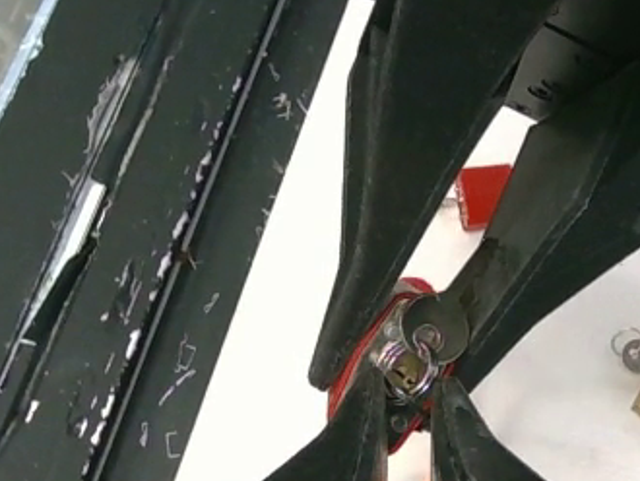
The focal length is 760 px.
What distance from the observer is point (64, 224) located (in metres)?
0.440

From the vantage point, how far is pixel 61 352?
0.418 meters

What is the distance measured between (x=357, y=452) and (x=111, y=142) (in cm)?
38.5

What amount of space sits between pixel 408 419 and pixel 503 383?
262 mm

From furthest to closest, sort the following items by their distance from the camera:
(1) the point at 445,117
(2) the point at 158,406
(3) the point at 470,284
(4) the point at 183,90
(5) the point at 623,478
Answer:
(4) the point at 183,90, (2) the point at 158,406, (5) the point at 623,478, (3) the point at 470,284, (1) the point at 445,117

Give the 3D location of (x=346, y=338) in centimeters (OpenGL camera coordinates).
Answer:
(0.6, -2.1, -15.8)

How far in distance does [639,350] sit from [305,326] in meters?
0.182

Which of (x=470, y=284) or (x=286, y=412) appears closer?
(x=470, y=284)

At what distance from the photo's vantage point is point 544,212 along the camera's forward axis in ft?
0.465

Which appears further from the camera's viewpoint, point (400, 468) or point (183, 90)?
point (183, 90)

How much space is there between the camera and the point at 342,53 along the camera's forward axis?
470mm

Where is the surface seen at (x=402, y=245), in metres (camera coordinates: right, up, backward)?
(0.015, -0.001, -0.140)

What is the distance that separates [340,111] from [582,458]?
0.241m

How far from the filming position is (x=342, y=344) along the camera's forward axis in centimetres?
16.0

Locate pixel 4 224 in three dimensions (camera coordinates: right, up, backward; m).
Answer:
(-0.171, 0.008, -0.440)

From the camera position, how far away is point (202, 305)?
0.437 metres

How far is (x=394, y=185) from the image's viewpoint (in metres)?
0.133

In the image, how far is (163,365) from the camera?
427 millimetres

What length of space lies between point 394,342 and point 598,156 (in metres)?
0.054

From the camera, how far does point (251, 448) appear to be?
395 mm

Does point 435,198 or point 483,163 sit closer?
point 435,198

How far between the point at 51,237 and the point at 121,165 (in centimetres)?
5.6

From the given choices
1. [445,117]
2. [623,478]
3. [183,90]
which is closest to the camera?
[445,117]
